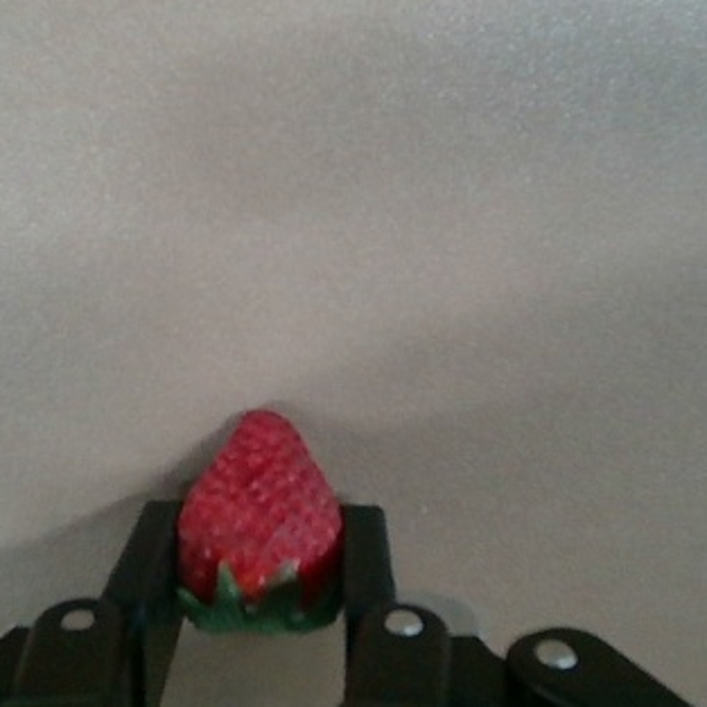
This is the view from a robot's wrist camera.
How far should the jaws open to grab the strawberry?
Answer: Roughly 2.7cm.
